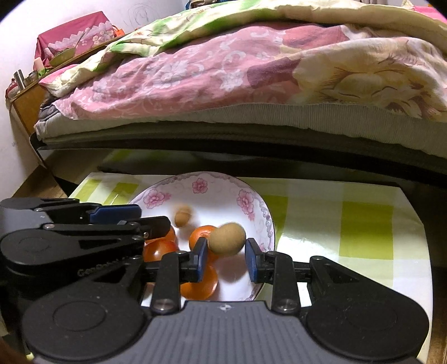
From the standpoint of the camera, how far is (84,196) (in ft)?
1.09

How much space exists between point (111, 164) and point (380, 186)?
1.365ft

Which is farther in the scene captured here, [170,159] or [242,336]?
[170,159]

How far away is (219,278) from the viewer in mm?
168

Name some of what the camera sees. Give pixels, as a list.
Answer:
- oranges (201,233)

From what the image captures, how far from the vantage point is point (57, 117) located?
0.36 metres

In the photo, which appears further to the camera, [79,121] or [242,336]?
[79,121]

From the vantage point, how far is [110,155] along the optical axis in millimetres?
340

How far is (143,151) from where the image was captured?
284 mm

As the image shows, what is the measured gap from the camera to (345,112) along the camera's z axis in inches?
5.37

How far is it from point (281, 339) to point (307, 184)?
172mm

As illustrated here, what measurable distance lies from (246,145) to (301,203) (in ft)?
0.27

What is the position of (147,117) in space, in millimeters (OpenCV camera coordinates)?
(-92, -92, 225)

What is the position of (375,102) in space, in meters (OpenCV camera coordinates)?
(0.111, -0.068, 0.113)

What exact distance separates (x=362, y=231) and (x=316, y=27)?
7.52 inches

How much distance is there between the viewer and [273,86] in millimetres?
136

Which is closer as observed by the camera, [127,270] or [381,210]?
[127,270]

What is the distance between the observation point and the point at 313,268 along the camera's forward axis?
83 millimetres
